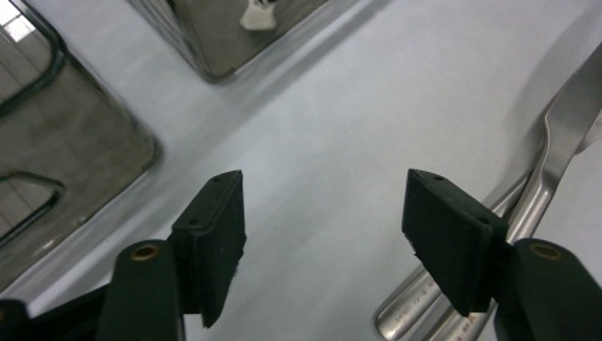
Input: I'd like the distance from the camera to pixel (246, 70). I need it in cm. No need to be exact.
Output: Pixel (246, 70) sits about 16 cm away.
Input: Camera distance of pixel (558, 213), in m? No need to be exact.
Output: It's about 0.15 m away.
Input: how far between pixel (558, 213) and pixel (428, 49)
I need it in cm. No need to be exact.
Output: My estimate is 11 cm.
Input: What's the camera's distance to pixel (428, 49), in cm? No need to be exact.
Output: Estimated at 17 cm.
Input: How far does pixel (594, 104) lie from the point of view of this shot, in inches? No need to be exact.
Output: It's about 6 in away.
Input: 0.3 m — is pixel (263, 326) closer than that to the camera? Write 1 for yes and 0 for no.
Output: 1
